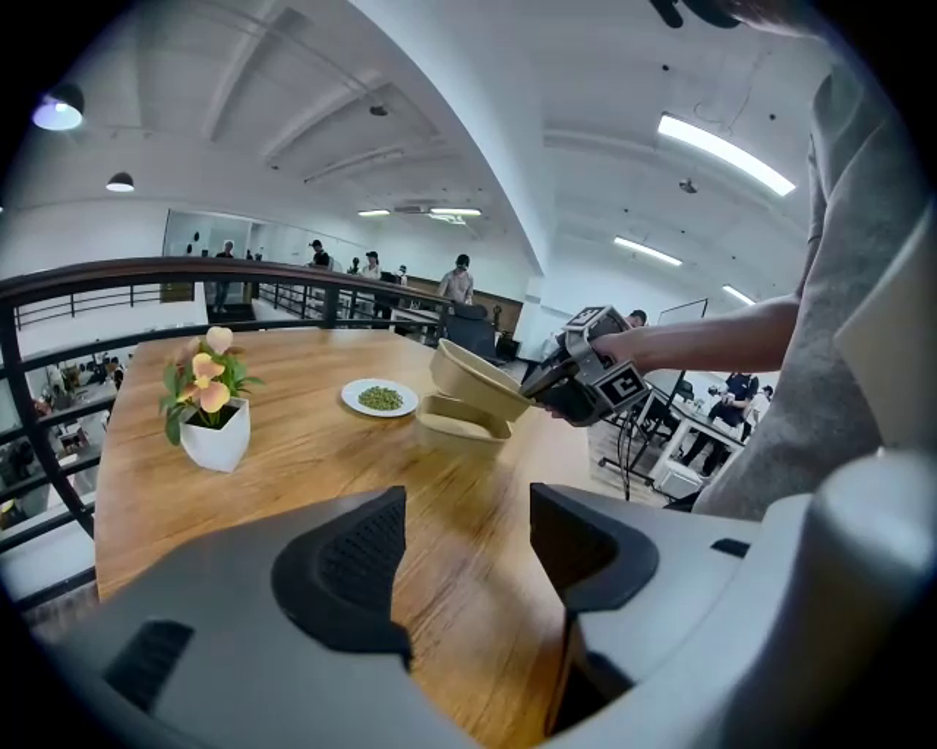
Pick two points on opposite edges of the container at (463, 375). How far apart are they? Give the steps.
True size ~ 16.3 cm
Edges: (433, 360), (524, 409)
Size in pixels = sqrt((524 - 433)**2 + (409 - 360)**2) = 103 px
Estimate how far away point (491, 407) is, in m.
0.33
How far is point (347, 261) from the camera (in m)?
5.51
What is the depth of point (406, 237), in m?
5.33
